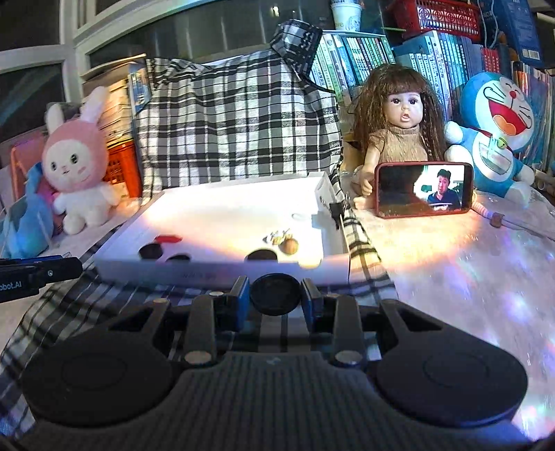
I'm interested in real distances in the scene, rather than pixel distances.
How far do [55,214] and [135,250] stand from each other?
0.311m

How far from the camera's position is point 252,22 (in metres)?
0.607

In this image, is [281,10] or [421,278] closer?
[421,278]

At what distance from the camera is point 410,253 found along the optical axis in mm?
267

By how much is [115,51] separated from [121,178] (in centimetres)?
55.2

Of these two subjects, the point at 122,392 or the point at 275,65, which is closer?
the point at 122,392

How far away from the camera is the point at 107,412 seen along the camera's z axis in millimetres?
32

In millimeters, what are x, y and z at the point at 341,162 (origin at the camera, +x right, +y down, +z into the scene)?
(113, -101, 427)

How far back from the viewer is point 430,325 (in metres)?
0.066

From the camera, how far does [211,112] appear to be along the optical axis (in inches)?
17.59

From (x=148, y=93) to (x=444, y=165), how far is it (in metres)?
0.557

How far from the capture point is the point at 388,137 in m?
0.377

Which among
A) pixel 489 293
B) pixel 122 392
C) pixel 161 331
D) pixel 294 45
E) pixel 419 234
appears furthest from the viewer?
pixel 294 45

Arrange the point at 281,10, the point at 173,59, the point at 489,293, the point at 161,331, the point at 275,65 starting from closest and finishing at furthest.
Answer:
1. the point at 161,331
2. the point at 489,293
3. the point at 275,65
4. the point at 173,59
5. the point at 281,10

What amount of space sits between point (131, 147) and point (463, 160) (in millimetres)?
648

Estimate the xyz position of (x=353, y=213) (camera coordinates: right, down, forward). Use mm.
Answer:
(112, -11, 359)

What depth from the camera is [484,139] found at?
320 millimetres

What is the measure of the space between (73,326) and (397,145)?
51.7cm

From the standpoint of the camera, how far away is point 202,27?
2.047 ft

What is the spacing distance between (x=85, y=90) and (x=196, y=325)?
0.712 metres

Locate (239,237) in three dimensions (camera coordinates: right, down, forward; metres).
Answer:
(-0.046, 0.021, 0.336)

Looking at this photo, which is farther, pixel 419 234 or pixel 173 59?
pixel 173 59

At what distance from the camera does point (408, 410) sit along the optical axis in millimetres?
36
